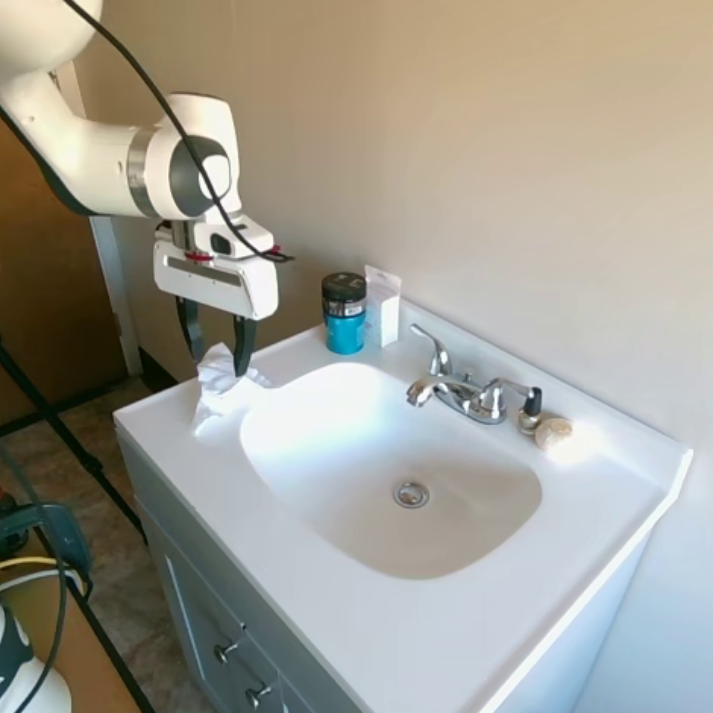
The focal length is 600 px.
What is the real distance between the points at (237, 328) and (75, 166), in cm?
25.9
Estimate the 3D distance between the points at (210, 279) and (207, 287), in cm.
1.3
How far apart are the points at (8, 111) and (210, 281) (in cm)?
28.3
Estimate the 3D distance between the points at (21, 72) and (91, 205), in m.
0.19
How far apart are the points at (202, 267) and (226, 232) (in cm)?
7.9
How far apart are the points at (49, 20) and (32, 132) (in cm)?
17.8
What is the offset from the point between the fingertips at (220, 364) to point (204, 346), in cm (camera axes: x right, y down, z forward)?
-2.9, -2.6, 1.8
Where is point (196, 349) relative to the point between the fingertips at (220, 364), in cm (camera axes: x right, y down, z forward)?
-3.7, -2.1, 0.8
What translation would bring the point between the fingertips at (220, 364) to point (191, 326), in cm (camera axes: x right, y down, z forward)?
-3.7, -5.3, -1.0
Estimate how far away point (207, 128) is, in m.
0.66
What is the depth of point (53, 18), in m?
0.42
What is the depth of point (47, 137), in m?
0.58
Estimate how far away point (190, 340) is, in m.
0.84
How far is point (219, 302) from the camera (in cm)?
77.0
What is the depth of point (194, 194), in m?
0.62
